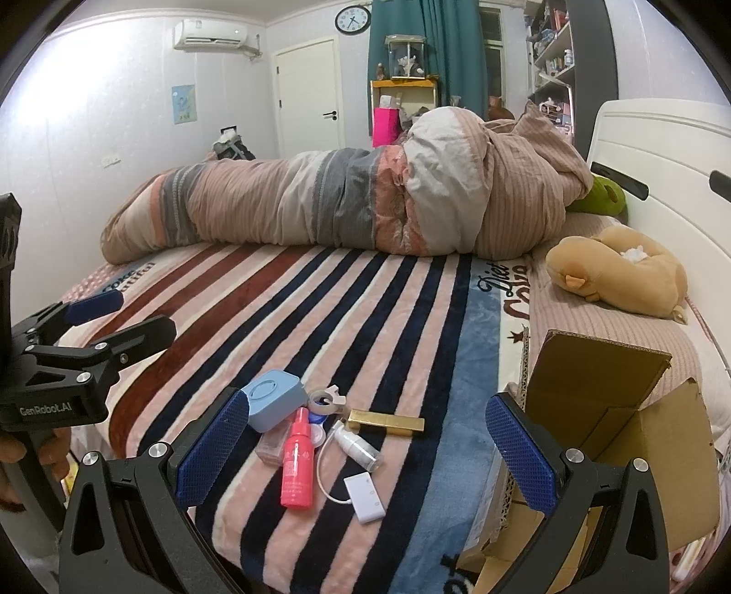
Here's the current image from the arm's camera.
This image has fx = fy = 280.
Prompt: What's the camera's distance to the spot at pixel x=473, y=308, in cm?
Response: 49.4 centimetres

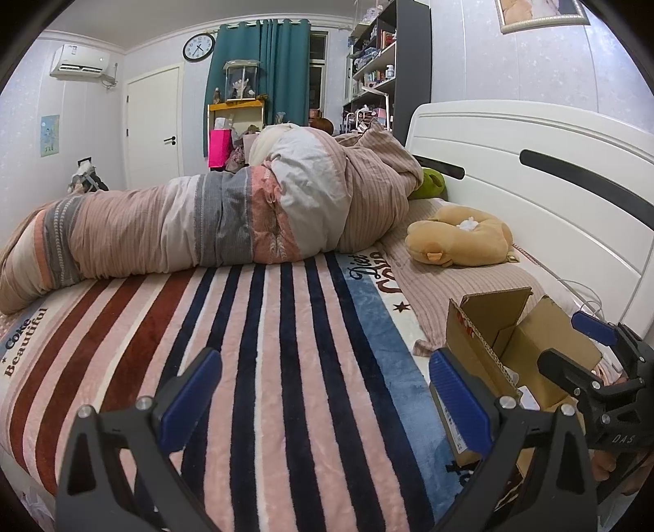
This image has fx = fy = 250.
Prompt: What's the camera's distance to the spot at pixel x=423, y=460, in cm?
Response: 24.4 centimetres

